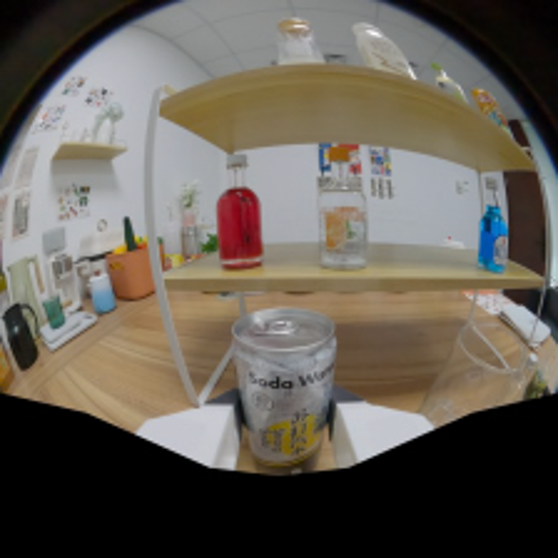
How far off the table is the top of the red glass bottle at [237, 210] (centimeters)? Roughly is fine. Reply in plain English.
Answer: Its top is 25 cm up.
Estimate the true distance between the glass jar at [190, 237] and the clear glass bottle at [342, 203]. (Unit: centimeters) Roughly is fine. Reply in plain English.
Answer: It comes to 55 cm.
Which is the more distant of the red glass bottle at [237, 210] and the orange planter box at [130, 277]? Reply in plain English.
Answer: It's the orange planter box.
